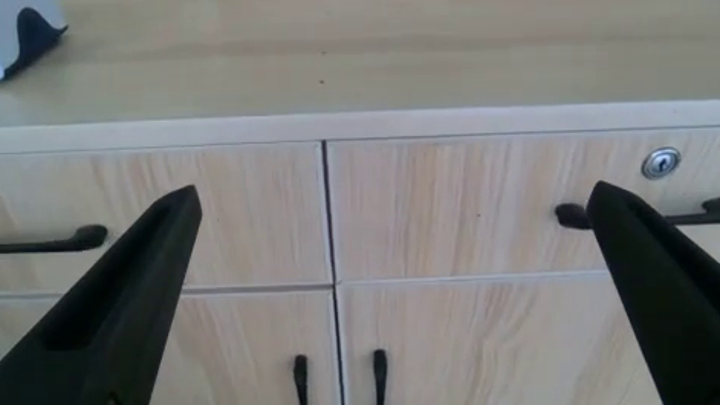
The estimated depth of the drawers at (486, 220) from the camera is 37.7 centimetres.
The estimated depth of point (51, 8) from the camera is 42.8 centimetres.
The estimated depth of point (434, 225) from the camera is 37.4 centimetres.
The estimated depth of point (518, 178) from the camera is 35.3 centimetres.
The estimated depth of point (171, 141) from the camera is 31.6 centimetres.
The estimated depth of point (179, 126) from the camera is 31.7 centimetres.
